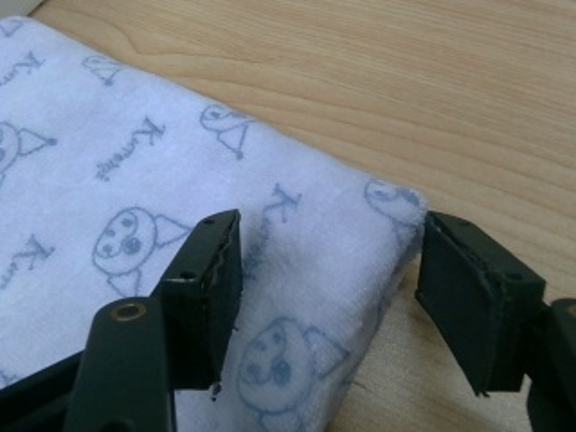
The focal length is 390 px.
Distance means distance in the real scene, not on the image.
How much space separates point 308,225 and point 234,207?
23mm

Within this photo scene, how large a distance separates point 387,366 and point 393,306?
0.017m

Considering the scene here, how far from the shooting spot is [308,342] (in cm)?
8.1

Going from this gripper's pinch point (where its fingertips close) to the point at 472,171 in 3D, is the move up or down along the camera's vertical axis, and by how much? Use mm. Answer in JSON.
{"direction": "up", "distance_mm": 21}

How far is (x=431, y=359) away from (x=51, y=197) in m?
0.119

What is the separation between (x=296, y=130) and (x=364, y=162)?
3.0 cm

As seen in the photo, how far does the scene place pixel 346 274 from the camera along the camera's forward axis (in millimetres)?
86

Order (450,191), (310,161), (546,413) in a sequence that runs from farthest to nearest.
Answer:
(450,191)
(310,161)
(546,413)

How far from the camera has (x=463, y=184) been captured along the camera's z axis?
128mm

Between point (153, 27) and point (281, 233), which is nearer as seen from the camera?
point (281, 233)

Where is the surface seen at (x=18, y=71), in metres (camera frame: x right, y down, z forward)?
(-0.097, -0.052, 0.143)

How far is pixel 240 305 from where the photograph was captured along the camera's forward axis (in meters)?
0.090

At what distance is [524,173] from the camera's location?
0.414 feet

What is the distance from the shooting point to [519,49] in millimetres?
152

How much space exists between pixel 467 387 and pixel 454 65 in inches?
4.64

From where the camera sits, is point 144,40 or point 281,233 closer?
point 281,233

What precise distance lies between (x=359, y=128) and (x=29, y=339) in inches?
4.72

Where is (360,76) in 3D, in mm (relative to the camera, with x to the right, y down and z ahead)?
(29, -56, 156)

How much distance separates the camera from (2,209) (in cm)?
11.8

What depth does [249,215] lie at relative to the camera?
0.339 feet

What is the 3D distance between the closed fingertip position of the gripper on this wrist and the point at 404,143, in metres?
0.051

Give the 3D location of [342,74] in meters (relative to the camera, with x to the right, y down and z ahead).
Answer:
(0.022, -0.057, 0.158)

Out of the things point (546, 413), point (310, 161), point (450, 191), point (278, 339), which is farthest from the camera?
point (450, 191)

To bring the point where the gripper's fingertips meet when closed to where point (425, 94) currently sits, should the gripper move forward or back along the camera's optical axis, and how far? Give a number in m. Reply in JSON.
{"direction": "forward", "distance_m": 0.035}

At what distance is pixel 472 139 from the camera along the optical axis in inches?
5.32

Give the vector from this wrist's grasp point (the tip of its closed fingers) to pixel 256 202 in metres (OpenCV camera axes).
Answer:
(-0.020, -0.010, -0.008)
